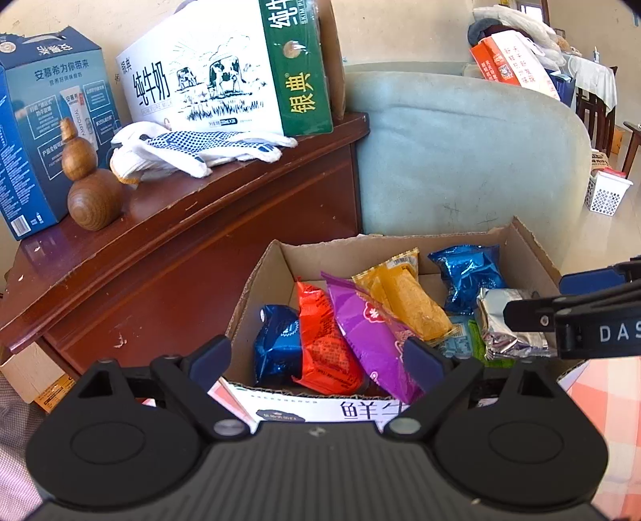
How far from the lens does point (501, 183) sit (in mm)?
281

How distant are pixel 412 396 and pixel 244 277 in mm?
228

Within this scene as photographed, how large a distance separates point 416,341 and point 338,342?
7.8 cm

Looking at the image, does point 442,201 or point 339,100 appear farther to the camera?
point 442,201

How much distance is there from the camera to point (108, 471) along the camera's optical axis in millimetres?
35

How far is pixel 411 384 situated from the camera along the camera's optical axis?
0.164m

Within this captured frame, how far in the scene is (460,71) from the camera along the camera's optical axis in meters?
1.100

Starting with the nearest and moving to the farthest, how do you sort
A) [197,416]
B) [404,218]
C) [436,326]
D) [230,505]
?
[230,505] → [197,416] → [436,326] → [404,218]

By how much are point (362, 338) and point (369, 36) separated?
1025 millimetres

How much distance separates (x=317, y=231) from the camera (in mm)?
396

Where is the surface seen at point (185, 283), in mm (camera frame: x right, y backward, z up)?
(-129, -274, -14)

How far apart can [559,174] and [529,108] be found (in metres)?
0.075

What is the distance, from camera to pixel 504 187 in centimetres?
28.1

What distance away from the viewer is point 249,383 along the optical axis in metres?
0.227

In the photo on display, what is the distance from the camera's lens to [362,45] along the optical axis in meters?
0.771

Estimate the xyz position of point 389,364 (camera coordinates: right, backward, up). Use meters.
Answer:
(0.045, -0.176, -0.059)

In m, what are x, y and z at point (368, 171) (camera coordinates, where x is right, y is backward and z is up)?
(0.076, -0.415, 0.142)

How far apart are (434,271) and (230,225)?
0.239m

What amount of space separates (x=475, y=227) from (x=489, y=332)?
0.179m

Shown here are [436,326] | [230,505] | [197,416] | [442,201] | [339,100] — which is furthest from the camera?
[442,201]

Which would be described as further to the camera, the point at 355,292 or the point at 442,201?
the point at 442,201

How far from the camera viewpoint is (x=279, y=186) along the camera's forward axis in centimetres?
31.6

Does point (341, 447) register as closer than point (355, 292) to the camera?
Yes
